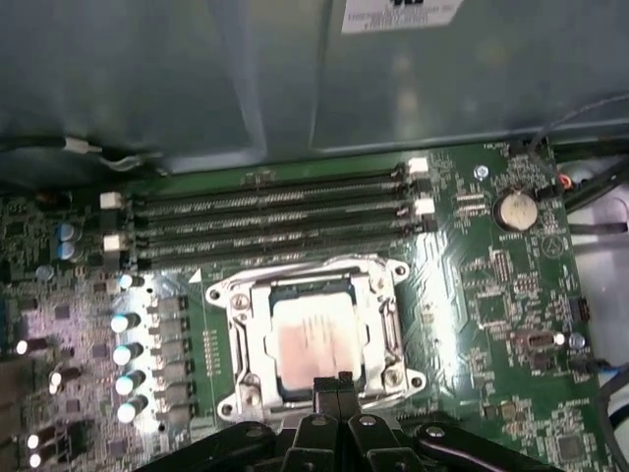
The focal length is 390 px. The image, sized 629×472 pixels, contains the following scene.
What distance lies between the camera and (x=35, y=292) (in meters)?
0.190

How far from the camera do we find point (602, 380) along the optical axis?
0.658 ft

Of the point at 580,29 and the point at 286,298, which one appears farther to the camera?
the point at 286,298

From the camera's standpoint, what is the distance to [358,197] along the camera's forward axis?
0.202 meters

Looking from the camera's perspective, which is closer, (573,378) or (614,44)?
(614,44)

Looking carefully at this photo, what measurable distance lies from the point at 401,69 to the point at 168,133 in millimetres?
95

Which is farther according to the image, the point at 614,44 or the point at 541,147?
the point at 541,147

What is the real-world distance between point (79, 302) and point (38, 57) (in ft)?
0.412

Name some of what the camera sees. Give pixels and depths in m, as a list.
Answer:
- cpu cover [252, 338]: 0.188 m

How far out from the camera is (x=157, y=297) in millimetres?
192

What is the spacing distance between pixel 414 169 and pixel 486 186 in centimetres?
4.8

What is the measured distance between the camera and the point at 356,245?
199 millimetres

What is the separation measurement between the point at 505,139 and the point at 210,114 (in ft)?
0.516

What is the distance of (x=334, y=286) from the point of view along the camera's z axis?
19.2 centimetres

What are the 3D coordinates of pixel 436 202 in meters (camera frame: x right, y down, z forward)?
(0.066, -0.020, 0.206)

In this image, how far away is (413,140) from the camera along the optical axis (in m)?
0.200

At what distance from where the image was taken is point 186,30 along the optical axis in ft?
0.324

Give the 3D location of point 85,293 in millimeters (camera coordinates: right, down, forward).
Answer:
(-112, 26, 191)
